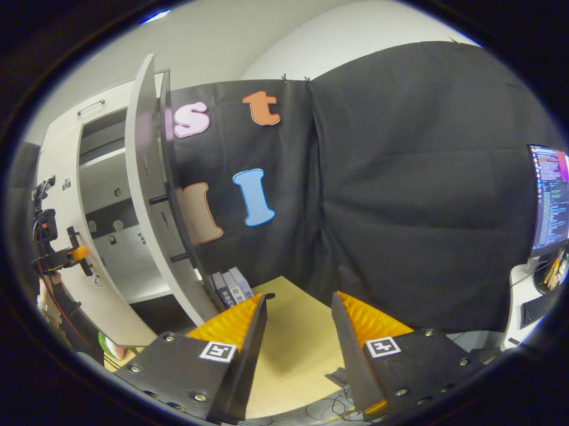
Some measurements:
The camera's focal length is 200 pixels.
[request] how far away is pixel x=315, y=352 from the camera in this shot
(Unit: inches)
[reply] 16.2
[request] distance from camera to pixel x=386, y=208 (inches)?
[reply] 26.3
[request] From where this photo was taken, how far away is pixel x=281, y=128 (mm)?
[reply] 904
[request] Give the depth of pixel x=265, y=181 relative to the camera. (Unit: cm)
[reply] 90.0
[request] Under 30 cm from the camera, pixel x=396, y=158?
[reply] No.
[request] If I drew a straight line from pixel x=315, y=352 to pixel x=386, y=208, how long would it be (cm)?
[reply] 63.7
